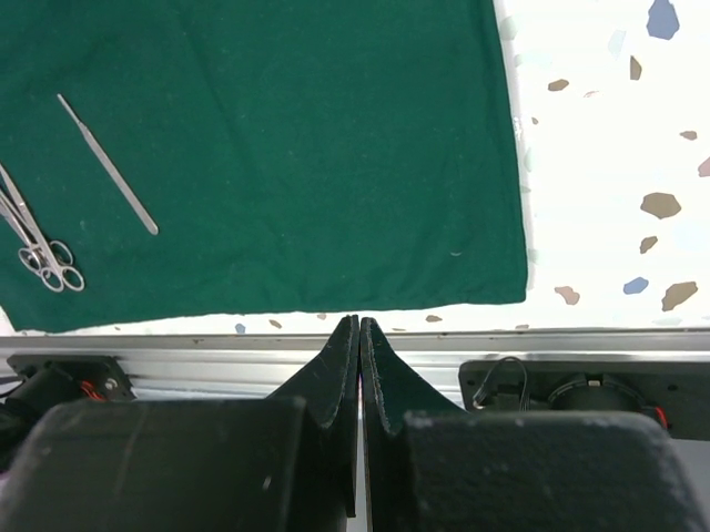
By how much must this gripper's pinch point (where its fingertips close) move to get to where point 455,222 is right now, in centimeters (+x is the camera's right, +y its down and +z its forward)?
(6.1, -5.1, 13.7)

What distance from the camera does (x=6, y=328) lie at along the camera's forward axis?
1.827 feet

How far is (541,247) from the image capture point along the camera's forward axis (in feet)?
0.935

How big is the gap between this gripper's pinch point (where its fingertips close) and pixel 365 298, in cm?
19.4

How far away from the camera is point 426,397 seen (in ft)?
0.263

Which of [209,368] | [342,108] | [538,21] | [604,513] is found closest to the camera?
[604,513]

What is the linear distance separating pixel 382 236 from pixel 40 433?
28.5 cm

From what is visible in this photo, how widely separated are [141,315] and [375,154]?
30.6 cm

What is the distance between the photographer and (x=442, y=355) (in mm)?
363

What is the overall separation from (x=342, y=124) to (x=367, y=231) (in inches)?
2.99

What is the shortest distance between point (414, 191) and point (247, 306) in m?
0.186

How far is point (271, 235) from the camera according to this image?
1.117ft

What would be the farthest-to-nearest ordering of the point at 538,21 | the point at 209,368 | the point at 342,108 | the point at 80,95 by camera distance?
the point at 209,368
the point at 80,95
the point at 342,108
the point at 538,21

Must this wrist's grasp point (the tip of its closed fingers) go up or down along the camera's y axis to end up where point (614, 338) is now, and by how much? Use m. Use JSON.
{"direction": "down", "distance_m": 0.029}

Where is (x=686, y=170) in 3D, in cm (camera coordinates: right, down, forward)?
(17.6, -5.6, 23.6)

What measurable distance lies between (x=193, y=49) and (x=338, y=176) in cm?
12.3

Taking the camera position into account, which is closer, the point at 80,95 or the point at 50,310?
the point at 80,95

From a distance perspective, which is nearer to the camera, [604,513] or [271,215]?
[604,513]

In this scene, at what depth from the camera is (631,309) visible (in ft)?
0.954

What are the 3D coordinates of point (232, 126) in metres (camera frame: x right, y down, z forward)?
(-0.091, -0.101, 0.300)

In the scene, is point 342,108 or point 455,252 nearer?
point 342,108

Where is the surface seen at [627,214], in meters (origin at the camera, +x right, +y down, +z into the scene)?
(0.157, -0.035, 0.258)

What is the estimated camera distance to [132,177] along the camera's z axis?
0.352m

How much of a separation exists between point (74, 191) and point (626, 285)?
0.444 metres

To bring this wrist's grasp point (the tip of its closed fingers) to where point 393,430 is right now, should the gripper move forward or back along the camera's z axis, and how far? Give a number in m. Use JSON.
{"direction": "back", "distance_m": 0.108}

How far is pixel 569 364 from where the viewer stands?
1.072 ft

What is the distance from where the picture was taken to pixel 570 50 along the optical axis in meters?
0.221
